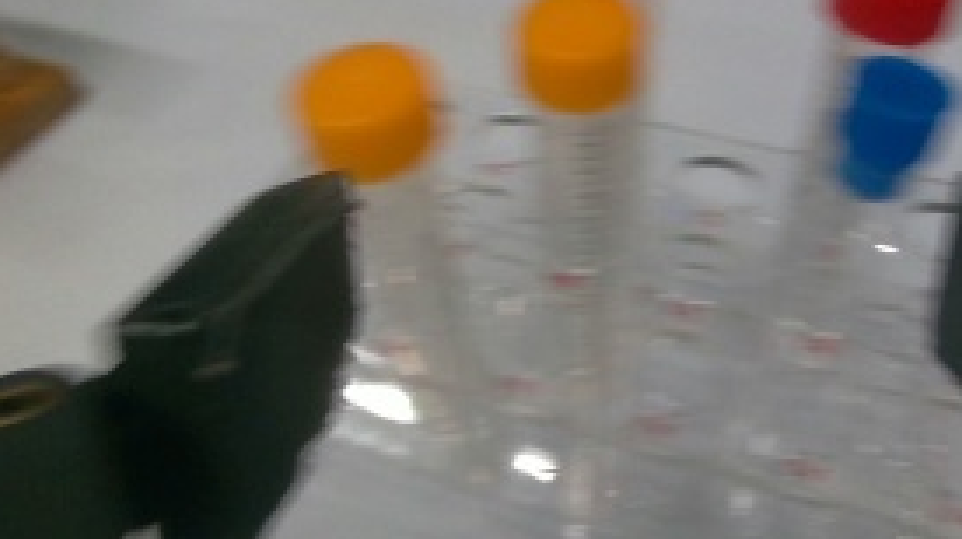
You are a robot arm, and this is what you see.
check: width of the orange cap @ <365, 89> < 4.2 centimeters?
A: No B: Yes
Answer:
B: Yes
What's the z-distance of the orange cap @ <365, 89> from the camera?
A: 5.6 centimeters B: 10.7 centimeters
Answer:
B: 10.7 centimeters
